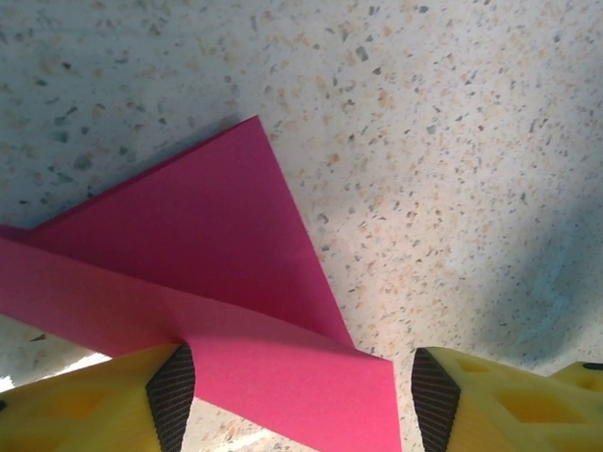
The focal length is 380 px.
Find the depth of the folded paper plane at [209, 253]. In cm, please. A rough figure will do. 10 centimetres
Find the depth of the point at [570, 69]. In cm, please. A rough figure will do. 17 centimetres
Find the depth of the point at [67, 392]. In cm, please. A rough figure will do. 7 centimetres
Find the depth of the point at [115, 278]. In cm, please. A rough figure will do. 9 centimetres
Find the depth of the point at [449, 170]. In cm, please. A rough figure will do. 15 centimetres
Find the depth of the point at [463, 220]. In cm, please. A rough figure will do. 16 centimetres
